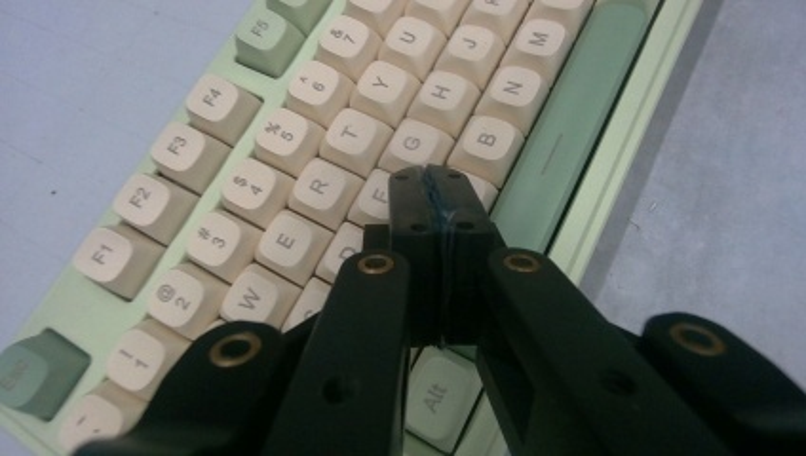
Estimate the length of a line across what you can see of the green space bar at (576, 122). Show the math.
Actual size ≈ 1.7 cm
Edge pixels: (544, 108), (600, 133)
Apparent size = sqrt((600 - 544)^2 + (133 - 108)^2) = 61 px
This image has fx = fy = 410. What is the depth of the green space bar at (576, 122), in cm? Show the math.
Depth = focal length * actual size / apparent size = 410 * 1.7 / 61 = 11.4 cm
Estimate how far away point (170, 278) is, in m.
0.12
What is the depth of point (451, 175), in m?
0.11
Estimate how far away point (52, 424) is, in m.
0.12
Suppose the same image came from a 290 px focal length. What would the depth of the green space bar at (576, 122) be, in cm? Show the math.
Depth = focal length * actual size / apparent size = 290 * 1.7 / 61 = 8.1 cm
